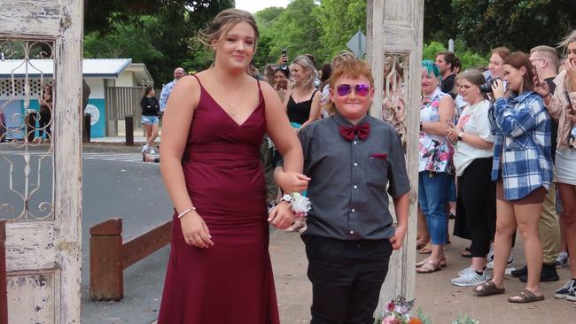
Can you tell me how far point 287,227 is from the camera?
377 cm

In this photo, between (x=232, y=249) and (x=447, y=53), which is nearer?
(x=232, y=249)

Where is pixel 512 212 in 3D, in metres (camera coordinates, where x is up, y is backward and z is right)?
(-0.40, -6.35, 1.79)

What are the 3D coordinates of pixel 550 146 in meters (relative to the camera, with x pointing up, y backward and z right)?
(0.12, -6.20, 2.04)

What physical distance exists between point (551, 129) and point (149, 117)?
50.7 feet

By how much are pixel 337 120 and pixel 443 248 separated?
15.1 ft

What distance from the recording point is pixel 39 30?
3.80 metres

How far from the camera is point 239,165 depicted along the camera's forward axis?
3.75 meters

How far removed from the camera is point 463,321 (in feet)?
16.9

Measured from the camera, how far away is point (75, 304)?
13.2 feet

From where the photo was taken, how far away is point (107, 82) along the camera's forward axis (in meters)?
34.8

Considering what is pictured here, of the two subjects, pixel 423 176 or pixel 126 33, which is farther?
pixel 126 33

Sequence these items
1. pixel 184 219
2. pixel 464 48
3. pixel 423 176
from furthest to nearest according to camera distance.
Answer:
pixel 464 48
pixel 423 176
pixel 184 219

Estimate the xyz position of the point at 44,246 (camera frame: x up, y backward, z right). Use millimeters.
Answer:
(-415, -3910, -1194)

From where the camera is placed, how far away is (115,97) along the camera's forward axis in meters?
35.0

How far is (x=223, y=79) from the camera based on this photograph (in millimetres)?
3791

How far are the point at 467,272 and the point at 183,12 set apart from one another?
2018 centimetres

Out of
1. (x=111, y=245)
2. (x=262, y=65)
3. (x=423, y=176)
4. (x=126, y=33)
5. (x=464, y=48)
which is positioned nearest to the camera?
(x=111, y=245)

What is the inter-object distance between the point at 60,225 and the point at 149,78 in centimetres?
4176

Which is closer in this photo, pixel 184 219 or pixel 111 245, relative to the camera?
pixel 184 219

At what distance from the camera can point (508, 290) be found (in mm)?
6816

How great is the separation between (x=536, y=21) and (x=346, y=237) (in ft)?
51.3

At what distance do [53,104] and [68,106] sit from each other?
7cm
